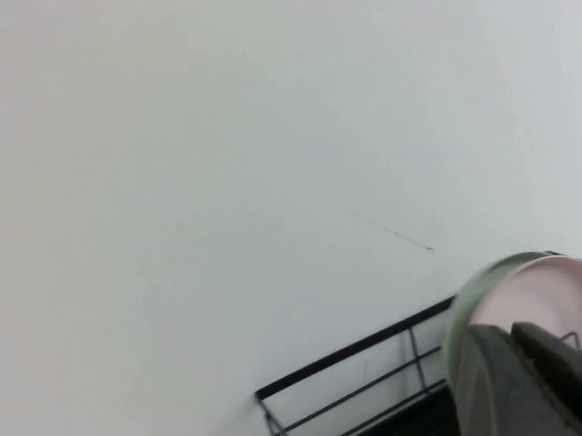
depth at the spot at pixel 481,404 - 0.100 meters
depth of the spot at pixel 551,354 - 0.097 meters
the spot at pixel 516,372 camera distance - 0.091 meters
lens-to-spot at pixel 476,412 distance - 0.104 meters
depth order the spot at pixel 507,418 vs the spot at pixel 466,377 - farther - the spot at pixel 466,377
